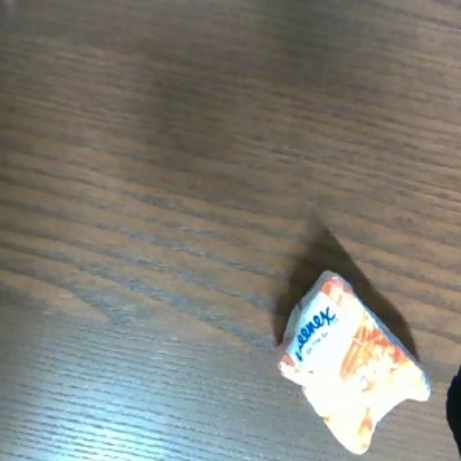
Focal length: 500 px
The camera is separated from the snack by 21.5 cm.
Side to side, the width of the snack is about 6.0 cm.
